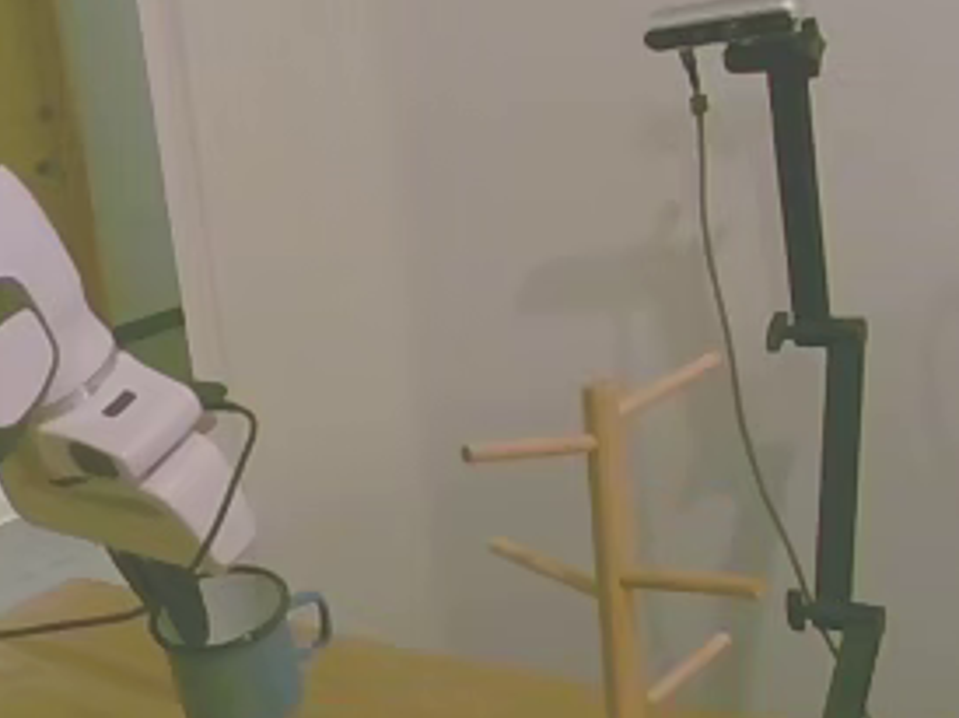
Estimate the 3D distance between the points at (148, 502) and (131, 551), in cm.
7.8
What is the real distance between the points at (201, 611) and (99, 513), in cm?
10.8
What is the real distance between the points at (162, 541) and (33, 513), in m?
0.13
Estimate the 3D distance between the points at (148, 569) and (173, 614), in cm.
4.1
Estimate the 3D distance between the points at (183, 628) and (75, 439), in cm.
18.4
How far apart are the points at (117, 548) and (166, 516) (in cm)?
9.6
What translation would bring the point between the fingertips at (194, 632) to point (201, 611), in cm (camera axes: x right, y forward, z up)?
0.5, -1.3, 1.6
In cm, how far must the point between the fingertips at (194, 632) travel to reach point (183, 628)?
2.3
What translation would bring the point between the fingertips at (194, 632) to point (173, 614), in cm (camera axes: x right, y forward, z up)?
-1.2, -2.6, 1.5
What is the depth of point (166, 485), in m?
0.76
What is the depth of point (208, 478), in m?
0.77
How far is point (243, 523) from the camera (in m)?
0.79
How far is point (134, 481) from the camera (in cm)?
76.3
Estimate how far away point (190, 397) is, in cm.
77.2
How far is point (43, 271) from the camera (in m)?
0.74
